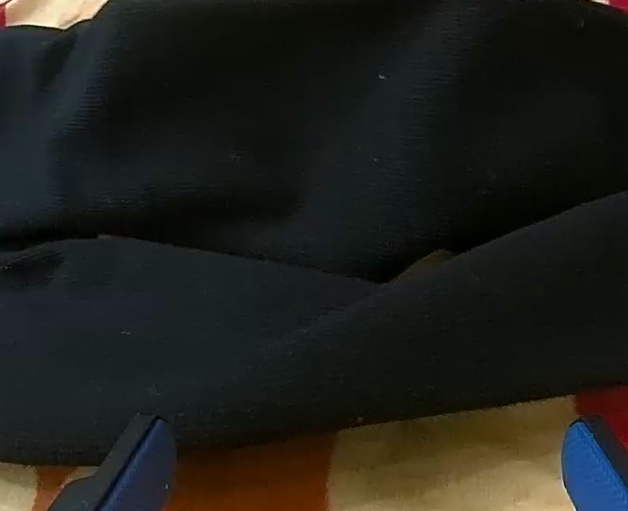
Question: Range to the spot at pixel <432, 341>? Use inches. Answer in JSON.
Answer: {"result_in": 6.0}

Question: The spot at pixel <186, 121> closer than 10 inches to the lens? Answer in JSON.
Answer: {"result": true}

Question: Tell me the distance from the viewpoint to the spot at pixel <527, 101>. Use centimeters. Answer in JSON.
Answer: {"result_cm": 17.9}

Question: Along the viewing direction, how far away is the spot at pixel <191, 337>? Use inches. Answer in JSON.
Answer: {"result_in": 7.5}

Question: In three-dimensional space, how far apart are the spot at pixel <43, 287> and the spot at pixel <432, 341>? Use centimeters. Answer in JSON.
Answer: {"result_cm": 16.9}

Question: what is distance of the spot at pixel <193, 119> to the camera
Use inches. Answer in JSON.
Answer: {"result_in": 8.5}

